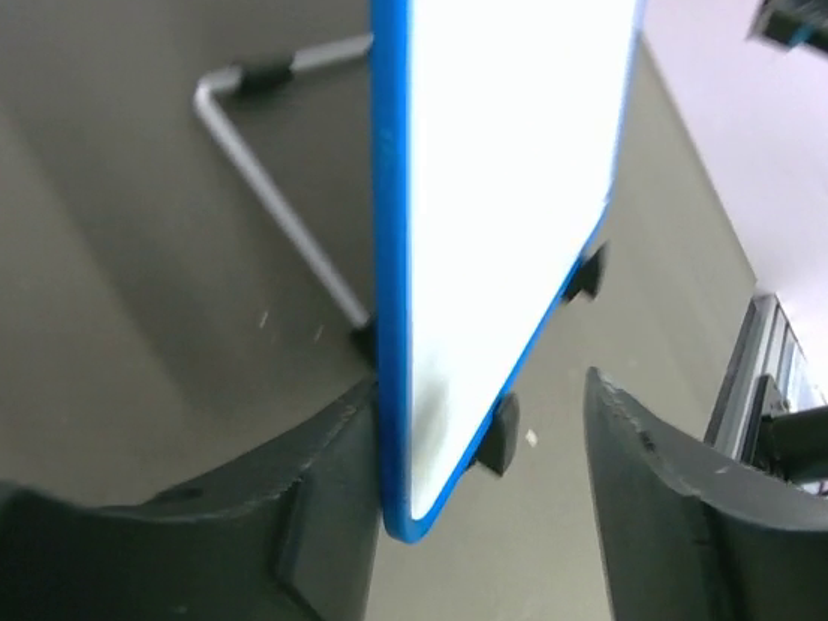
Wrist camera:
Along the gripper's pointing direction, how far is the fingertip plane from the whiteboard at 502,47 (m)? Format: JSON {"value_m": 0.055}
